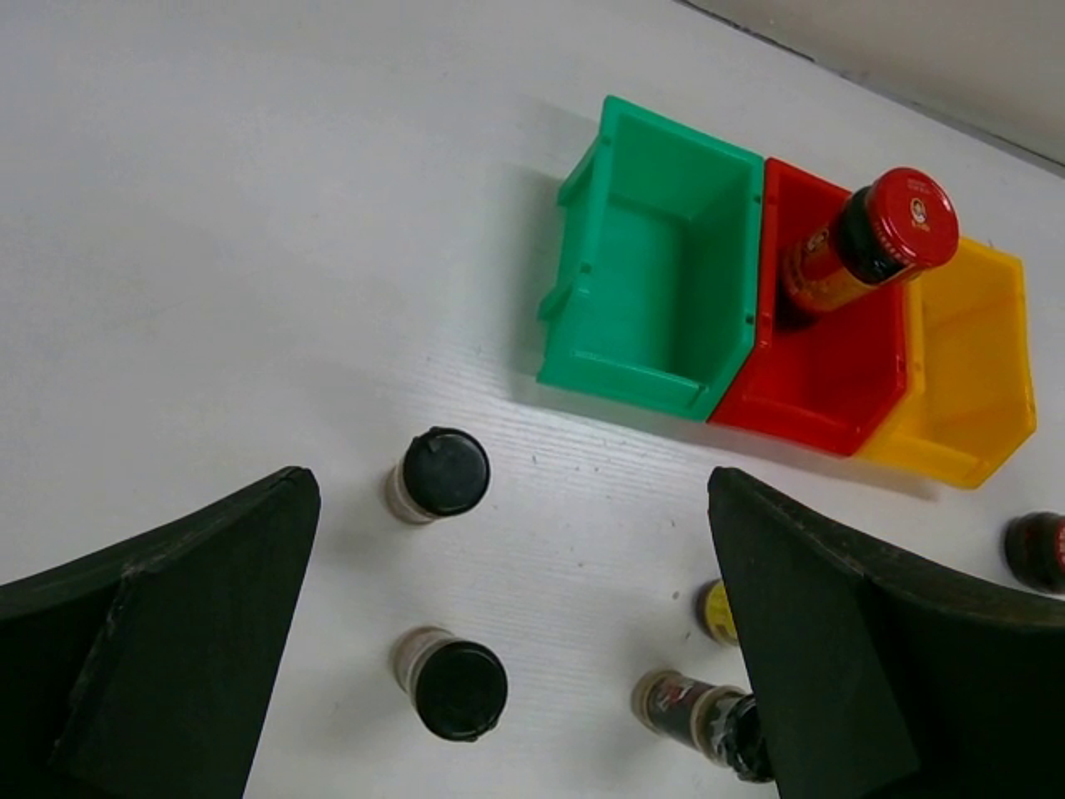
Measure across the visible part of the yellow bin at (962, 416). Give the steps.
Real span ≈ 18.2 cm
Opposite edges: (936, 478), (1001, 253)
Span in the image = √((1001 - 936)² + (478 - 253)²) = 234 px
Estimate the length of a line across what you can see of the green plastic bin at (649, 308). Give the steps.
Real span ≈ 18.2 cm
Opposite edges: (633, 404), (680, 125)
Span in the image = √((680 - 633)² + (404 - 125)²) = 283 px
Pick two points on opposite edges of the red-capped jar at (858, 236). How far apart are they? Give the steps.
Real span ≈ 5.4 cm
Opposite edges: (845, 205), (879, 285)
Span in the image = √((879 - 845)² + (285 - 205)²) = 87 px
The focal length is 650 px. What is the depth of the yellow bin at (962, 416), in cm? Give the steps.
Distance = focal length × real span / span in the image = 650 × 18.2 / 234 = 50.6 cm
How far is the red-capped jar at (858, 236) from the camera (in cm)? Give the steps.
Distance = focal length × real span / span in the image = 650 × 5.4 / 87 = 40.3 cm
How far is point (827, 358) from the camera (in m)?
0.496
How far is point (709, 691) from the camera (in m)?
0.355
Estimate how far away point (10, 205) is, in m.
0.357
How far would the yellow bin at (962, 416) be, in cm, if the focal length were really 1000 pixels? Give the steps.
Distance = focal length × real span / span in the image = 1000 × 18.2 / 234 = 77.8 cm
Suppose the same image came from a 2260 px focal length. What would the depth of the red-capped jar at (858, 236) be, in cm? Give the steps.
Distance = focal length × real span / span in the image = 2260 × 5.4 / 87 = 140.3 cm
